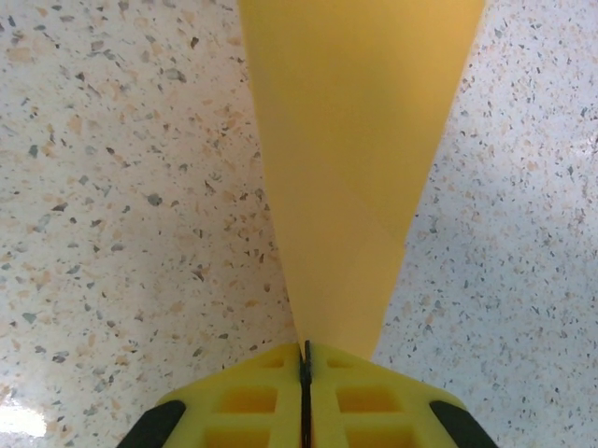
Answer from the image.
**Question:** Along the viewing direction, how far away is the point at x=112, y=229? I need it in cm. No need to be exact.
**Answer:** 10

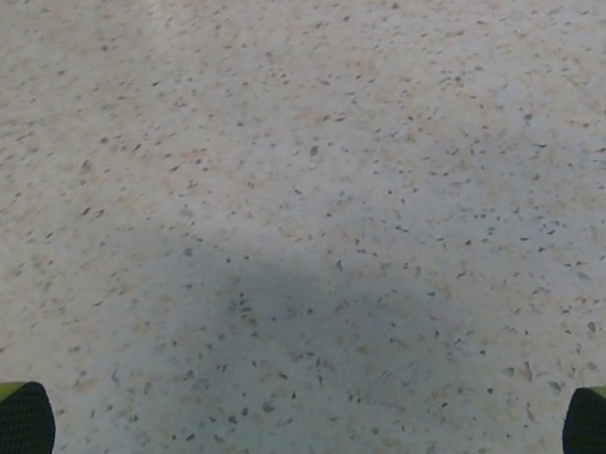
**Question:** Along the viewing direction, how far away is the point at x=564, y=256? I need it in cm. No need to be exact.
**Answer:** 20

